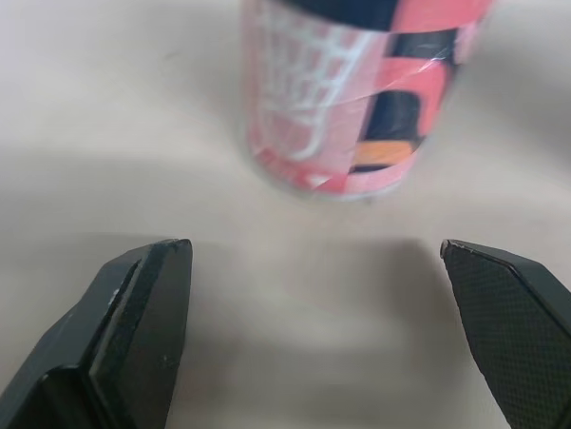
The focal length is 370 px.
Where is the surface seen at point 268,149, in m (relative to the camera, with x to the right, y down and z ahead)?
(-0.005, -0.020, 0.114)

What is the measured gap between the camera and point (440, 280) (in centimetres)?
10.6

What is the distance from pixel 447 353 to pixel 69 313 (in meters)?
0.08

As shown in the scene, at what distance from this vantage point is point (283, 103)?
0.10 m

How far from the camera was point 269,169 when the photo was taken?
0.12 meters

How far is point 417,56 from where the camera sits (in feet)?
0.26

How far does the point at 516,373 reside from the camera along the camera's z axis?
71 mm

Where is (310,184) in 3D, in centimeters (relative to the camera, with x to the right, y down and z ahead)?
(0.8, -0.9, 11.7)

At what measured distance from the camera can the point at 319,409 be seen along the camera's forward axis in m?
0.08

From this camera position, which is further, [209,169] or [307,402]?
[209,169]

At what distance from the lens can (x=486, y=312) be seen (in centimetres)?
8.1

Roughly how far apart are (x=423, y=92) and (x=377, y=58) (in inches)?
0.69

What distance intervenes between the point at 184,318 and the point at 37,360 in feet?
0.12

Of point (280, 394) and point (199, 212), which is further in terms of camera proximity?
point (199, 212)

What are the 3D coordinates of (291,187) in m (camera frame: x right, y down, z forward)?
(0.002, -0.009, 0.122)

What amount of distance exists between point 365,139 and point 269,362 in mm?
61

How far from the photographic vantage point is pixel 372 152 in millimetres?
103

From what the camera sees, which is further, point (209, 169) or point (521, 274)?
point (209, 169)

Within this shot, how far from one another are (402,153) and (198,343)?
76 mm

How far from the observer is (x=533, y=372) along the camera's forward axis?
6.7 cm
